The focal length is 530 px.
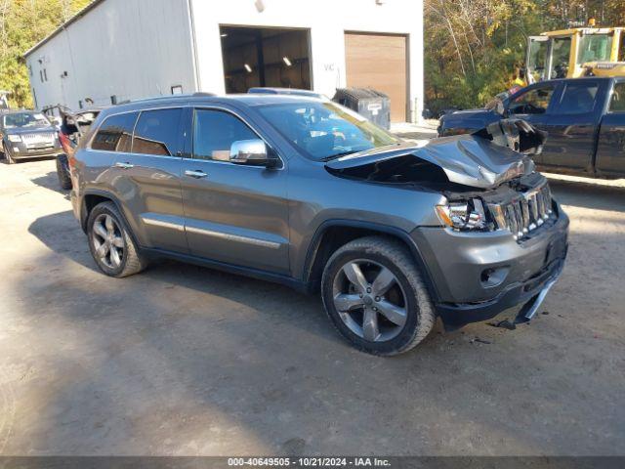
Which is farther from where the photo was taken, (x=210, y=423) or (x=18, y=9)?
(x=18, y=9)

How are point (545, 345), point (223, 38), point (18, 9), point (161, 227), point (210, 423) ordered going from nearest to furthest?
point (210, 423) → point (545, 345) → point (161, 227) → point (223, 38) → point (18, 9)

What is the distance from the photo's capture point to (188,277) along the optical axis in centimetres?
541

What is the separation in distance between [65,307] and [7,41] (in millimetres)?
50305

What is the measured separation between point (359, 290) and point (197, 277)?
7.69 ft

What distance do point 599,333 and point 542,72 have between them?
14756 mm

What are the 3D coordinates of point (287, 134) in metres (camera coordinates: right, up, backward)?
(-0.19, 0.77, -4.07)

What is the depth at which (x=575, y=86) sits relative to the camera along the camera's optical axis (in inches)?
318

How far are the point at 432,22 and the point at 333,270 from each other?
30419mm

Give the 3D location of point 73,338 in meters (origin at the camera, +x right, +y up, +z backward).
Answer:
(-1.88, -0.82, -4.19)

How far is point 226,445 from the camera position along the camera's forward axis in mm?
2816

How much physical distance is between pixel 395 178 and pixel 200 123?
6.31 feet

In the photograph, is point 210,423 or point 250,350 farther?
point 250,350

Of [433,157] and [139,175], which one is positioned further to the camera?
[139,175]

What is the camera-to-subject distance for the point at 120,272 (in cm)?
545

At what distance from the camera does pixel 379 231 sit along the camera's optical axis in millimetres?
3447

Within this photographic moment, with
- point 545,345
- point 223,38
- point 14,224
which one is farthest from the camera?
point 223,38

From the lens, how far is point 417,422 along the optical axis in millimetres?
2926

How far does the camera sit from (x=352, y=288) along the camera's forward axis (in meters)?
3.72

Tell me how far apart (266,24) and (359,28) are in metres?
3.84

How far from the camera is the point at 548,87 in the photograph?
27.9 feet

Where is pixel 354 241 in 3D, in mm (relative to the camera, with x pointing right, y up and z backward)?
(287, -50, -3590)

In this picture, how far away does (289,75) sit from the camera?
21.9 metres
